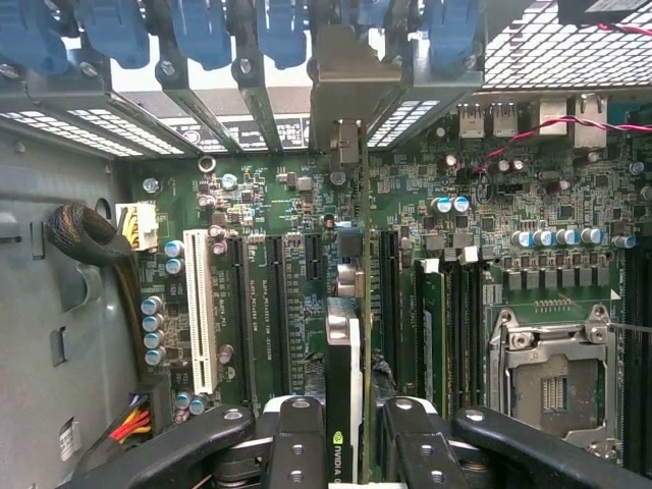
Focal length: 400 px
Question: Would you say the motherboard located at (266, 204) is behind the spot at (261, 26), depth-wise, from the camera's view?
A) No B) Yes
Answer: B

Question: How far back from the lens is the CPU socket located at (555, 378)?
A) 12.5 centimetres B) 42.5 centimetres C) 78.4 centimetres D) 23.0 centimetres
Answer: D

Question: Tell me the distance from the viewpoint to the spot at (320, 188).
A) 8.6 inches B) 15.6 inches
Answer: A

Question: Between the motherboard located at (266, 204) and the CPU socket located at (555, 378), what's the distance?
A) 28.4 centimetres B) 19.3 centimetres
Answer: B

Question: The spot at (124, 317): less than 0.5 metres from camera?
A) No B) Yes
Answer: B

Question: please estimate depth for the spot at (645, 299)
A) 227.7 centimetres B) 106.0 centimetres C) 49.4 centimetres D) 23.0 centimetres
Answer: D

